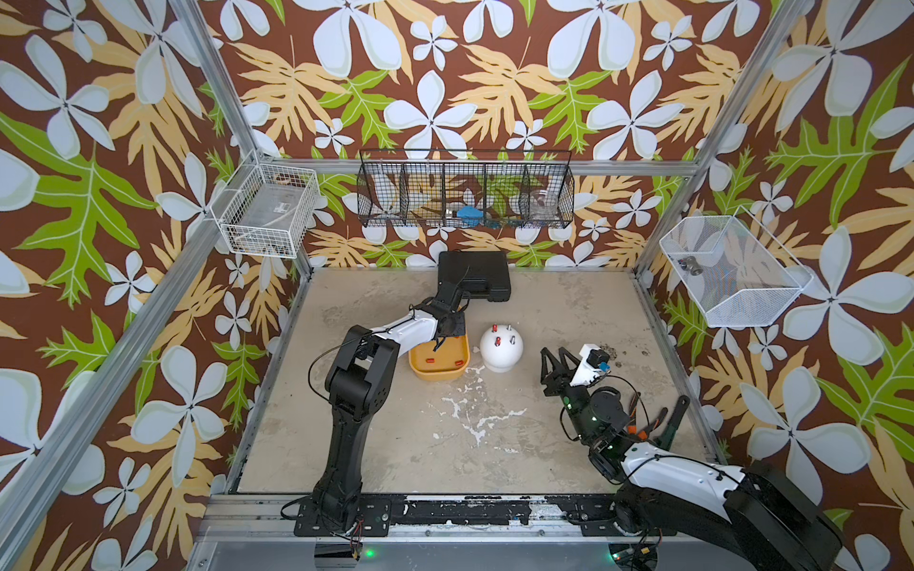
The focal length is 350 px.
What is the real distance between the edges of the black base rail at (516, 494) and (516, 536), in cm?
7.9
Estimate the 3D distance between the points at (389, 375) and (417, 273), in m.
0.682
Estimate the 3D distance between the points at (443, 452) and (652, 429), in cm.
52.3
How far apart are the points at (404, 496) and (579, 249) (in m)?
0.920
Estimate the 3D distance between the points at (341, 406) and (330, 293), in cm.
66.0
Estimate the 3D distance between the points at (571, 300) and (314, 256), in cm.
89.8
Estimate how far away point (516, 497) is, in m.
0.785
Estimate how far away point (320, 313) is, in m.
1.108
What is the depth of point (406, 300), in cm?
114.4
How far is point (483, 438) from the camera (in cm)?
86.6
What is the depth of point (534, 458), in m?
0.840
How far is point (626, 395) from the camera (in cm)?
94.0
